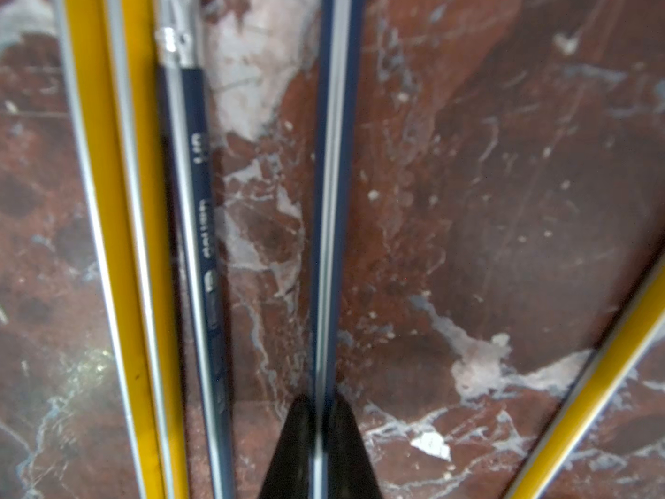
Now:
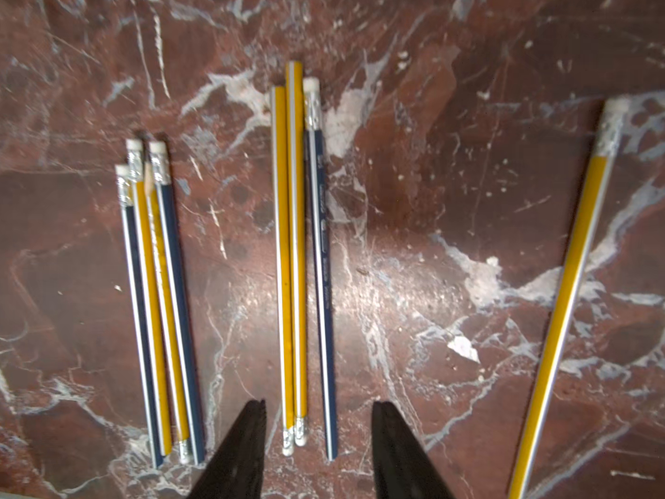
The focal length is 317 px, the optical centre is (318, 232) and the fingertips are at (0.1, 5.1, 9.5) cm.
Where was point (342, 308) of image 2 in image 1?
[249, 402]
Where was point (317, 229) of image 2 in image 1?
[197, 285]
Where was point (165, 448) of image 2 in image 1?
out of view
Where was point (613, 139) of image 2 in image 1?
out of view
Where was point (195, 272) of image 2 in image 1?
out of view
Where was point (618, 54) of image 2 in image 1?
out of view
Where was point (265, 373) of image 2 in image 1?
[118, 484]
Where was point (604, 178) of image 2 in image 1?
out of view
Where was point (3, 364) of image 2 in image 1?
out of view
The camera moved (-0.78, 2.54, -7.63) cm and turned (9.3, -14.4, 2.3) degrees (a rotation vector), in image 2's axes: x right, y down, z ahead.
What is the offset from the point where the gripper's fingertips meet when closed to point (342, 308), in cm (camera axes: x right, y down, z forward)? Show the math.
In image 1: (249, 402)
Lens distortion: small
With the camera's turn undone = (249, 402) rotated by (-9.3, 14.4, -2.3) degrees = (335, 472)
Shift in y = 472 - 308 = 164 px
Pixels from centre = 472 - 232 = 240 px
Depth = (focal length × move down - pixels from centre × move ahead) / shift = (317 × 2.54 - 240 × (-7.63)) / 164 = (805.18 - (-1831.2)) / 164 = 2636.38 / 164 = 16.1 cm
Right of the camera ≈ 1.2 cm
Down from the camera ≈ 3.6 cm
From the fingertips = (right, down, depth) - fingertips = (1.2, 3.6, 16.1) - (0.1, 5.1, 9.5) = (1.1, -1.5, 6.6) cm
Between the fingers? no
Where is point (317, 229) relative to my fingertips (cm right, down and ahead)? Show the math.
In image 1: (197, 285)
Lens distortion: small
With the camera's turn undone = (197, 285) rotated by (-9.3, 14.4, -2.3) degrees = (282, 338)
Shift in y = 338 - 229 = 109 px
Pixels from centre = 338 - 232 = 106 px
Depth = (focal length × move down - pixels from centre × move ahead) / shift = (317 × 2.54 - 106 × (-7.63)) / 109 = (805.18 - (-808.78)) / 109 = 1613.96 / 109 = 14.8 cm
Right of the camera = (x - centre x) × depth / focal length = (317 - 318) × 14.8 / 317 = 0.0 cm
Down from the camera = (y - centre y) × depth / focal length = (229 - 232) × 14.8 / 317 = -0.1 cm
From the fingertips = (right, down, depth) - fingertips = (0.0, -0.1, 14.8) - (0.1, 5.1, 9.5) = (-0.1, -5.2, 5.3) cm
Between the fingers? no
